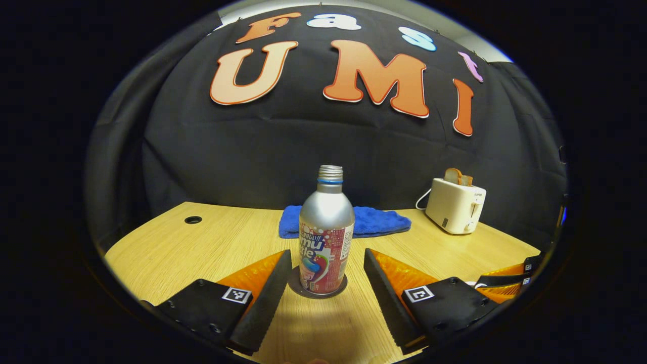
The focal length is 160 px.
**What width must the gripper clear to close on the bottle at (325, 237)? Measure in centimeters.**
5.2 centimeters

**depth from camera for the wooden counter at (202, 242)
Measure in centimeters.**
23.5 centimeters

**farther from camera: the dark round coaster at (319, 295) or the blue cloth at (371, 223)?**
the blue cloth

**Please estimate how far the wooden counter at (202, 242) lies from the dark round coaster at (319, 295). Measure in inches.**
9.8 inches

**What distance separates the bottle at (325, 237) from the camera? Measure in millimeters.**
139 millimeters

